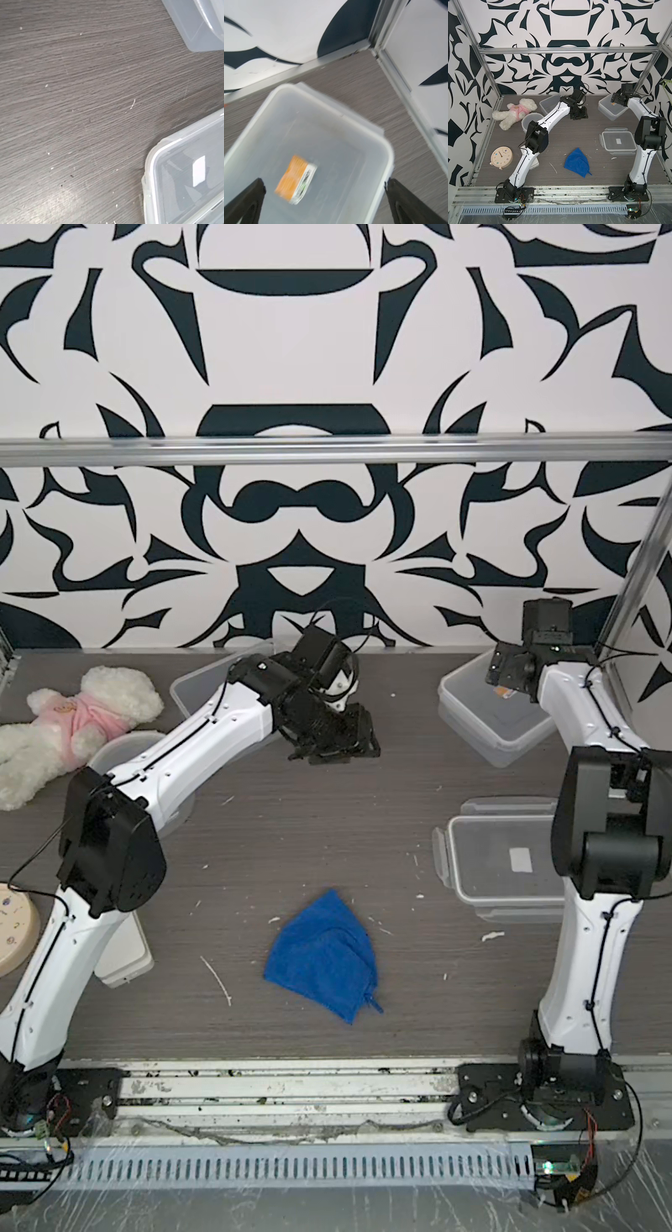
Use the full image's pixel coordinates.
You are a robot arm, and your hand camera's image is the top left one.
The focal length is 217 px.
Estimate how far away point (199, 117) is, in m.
0.311
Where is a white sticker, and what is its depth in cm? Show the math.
Pixel: (196, 169)
Edges: (199, 158), (199, 183)
Size in the image = 183 − 158 = 25 px
Real size ≈ 3.8 cm
Depth = focal length × real size ÷ size in the image = 217 × 3.8 ÷ 25 = 33.0 cm
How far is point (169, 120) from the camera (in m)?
0.280
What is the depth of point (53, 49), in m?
0.189
